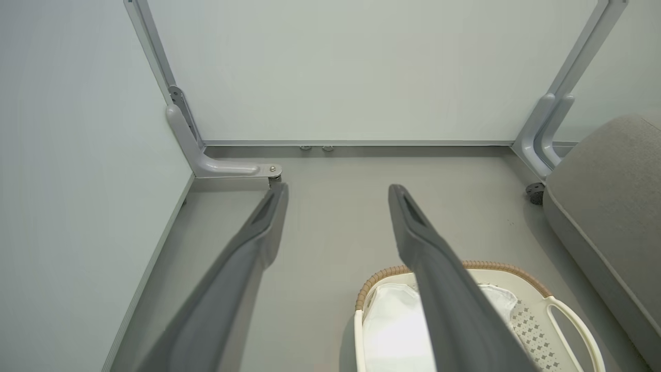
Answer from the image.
In this photo, of the spot at pixel (373,90) and the spot at pixel (124,108), the one closer to the camera is the spot at pixel (124,108).
Between the spot at pixel (90,155) and the spot at pixel (375,151), the one that comes first in depth is the spot at pixel (90,155).
Comparing the spot at pixel (410,330) with the spot at pixel (84,257), the nearer to the camera is the spot at pixel (84,257).
The distance from the camera to the spot at pixel (130,208) comes out to 39.2 centimeters.
Measured point to point, the spot at pixel (84,257) and the spot at pixel (375,151) are 71.6 centimeters apart.
